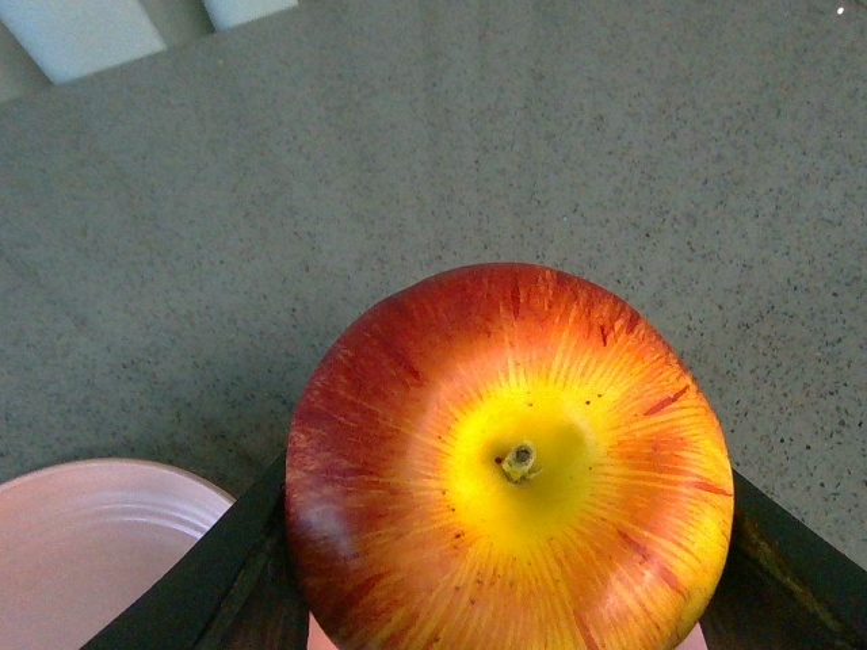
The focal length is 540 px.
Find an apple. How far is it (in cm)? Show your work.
Position in the image: (510, 467)
Endpoints: (287, 456), (728, 456)
Size in the image = 728 - 287 = 441 px
Physical size ~ 6.2 cm
Depth = focal length * physical size / size in the image = 540 * 6.2 / 441 = 7.6 cm
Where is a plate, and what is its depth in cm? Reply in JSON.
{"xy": [95, 531], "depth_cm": 22.9}
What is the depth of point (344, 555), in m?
0.069
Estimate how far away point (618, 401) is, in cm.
7.4
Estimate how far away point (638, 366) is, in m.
0.076
